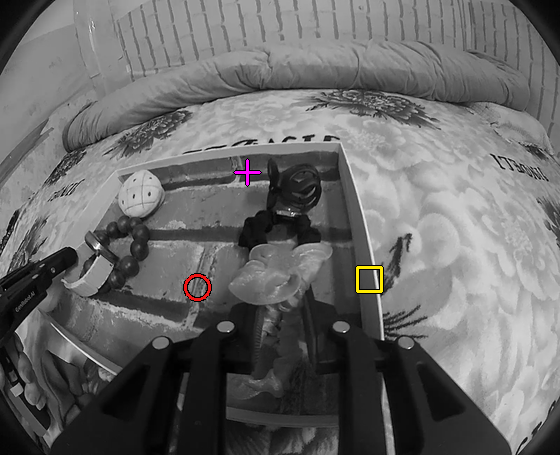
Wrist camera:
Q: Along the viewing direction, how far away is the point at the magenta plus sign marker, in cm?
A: The estimated depth of the point at the magenta plus sign marker from the camera is 24.5 cm.
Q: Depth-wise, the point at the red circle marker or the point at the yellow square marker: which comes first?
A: For the point at the red circle marker versus the point at the yellow square marker, closer to the camera is the point at the yellow square marker.
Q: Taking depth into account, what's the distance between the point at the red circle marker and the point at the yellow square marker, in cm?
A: Measured point to point, the point at the red circle marker and the point at the yellow square marker are 12.3 cm apart.
